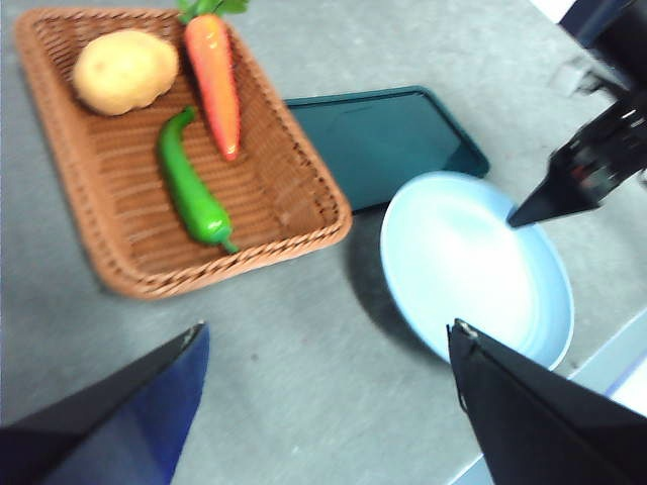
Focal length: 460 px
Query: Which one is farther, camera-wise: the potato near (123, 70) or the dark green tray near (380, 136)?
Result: dark green tray
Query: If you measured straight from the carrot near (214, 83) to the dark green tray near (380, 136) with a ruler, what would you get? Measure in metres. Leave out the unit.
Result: 0.209
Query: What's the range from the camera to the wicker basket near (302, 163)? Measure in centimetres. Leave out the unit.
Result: 40.5
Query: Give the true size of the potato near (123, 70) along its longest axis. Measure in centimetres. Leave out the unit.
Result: 9.6
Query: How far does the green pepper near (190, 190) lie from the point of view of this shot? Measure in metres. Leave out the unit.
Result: 0.365
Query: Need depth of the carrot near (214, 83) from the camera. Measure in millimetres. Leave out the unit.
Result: 430
